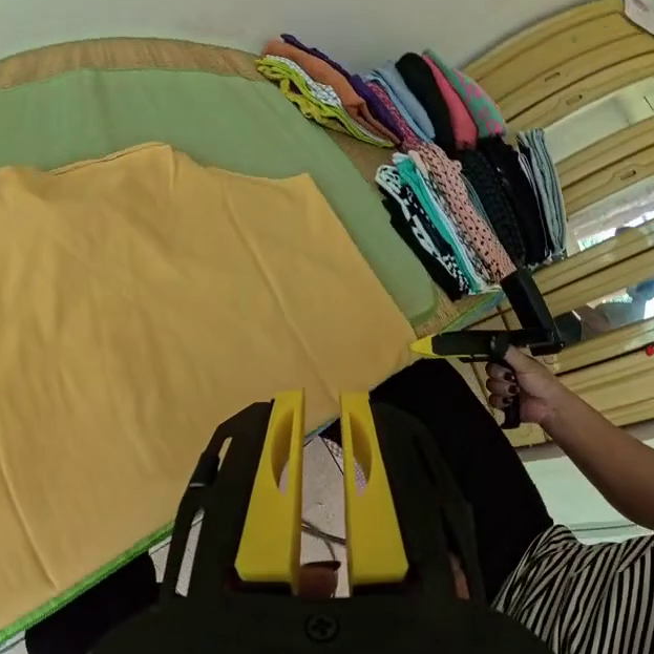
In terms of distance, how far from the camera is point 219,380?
0.875 ft

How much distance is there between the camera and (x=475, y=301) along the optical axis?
71.9cm

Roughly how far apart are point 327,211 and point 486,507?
1.567 ft

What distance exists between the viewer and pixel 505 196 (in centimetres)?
82.8

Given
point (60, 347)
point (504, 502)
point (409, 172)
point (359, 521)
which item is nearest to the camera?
point (359, 521)

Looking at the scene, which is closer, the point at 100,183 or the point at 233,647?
the point at 233,647

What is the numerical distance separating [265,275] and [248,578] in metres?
0.333

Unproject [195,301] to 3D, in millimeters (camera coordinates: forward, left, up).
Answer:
(288, 133, 30)

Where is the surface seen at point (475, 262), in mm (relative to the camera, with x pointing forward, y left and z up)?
(564, -296, 142)

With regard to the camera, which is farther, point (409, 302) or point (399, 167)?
point (399, 167)

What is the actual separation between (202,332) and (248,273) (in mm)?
97

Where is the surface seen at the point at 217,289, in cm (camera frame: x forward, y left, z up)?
(31.0, 11.6, 4.4)

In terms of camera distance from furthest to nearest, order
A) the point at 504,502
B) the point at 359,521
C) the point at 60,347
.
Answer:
the point at 504,502 → the point at 60,347 → the point at 359,521

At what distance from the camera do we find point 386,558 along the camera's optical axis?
5.3 centimetres

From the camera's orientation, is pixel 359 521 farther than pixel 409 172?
No

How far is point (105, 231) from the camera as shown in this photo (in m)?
0.258

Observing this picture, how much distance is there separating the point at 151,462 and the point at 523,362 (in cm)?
38.7

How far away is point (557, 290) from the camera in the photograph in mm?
1105

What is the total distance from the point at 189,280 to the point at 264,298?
8.6 cm

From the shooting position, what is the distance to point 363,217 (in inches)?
23.19

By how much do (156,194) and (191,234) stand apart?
2.98 inches

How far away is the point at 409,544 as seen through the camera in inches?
2.22

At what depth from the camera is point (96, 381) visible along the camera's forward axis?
0.662 feet
